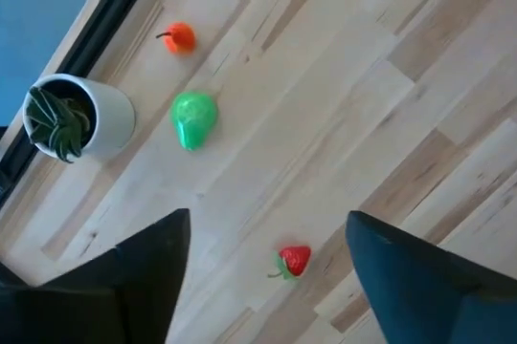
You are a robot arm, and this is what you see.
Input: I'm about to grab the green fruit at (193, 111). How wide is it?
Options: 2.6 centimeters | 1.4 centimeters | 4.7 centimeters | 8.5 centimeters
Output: 4.7 centimeters
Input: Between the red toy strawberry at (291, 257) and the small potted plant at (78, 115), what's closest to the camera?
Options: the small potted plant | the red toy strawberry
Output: the small potted plant
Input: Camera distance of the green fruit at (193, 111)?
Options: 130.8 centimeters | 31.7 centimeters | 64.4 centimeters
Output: 31.7 centimeters
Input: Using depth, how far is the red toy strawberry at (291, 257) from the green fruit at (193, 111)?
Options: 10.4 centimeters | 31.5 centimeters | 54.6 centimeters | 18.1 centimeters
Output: 18.1 centimeters
